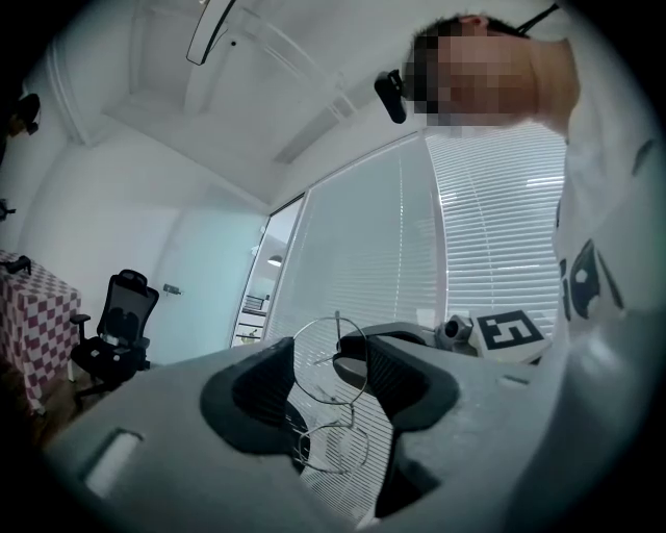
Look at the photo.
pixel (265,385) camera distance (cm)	6.0
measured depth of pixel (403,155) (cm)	78.5
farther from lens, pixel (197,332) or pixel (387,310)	pixel (197,332)
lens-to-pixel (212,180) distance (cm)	163.5
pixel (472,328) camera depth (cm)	10.7
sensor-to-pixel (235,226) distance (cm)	187.8
